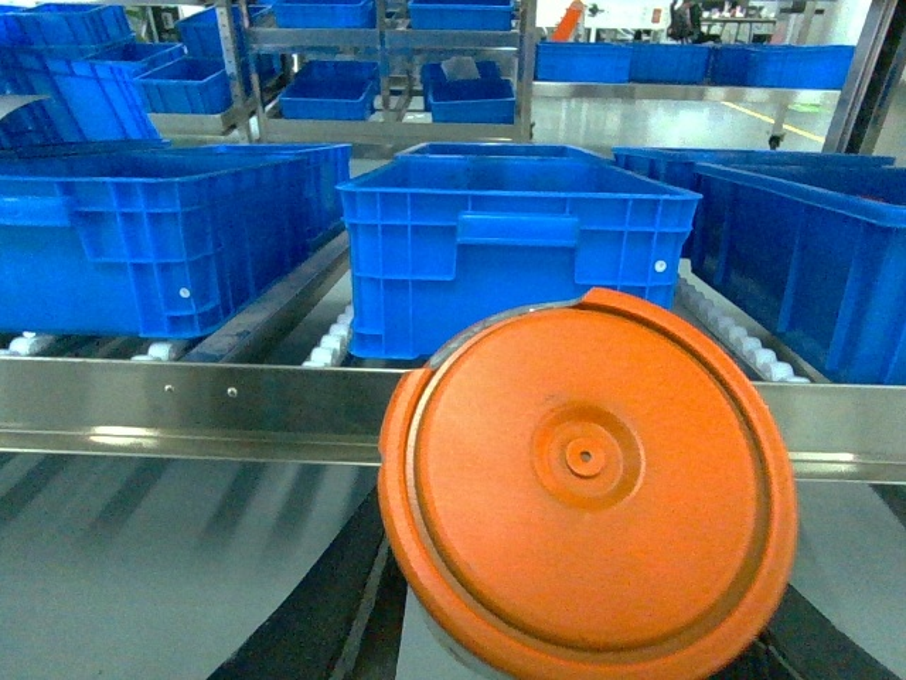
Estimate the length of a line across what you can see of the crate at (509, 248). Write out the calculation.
True size ≈ 30.1 cm
Endpoints: (351, 261), (687, 234)
Size in the image = √((687 - 351)² + (261 - 234)²) = 337 px
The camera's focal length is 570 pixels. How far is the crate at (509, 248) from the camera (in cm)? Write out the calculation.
Distance = focal length · true size / size in the image = 570 · 30.1 / 337 = 50.9 cm
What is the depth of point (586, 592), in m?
0.063
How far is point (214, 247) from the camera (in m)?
0.595
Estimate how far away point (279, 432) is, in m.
0.528
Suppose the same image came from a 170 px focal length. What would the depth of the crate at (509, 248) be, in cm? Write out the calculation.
Distance = focal length · true size / size in the image = 170 · 30.1 / 337 = 15.2 cm
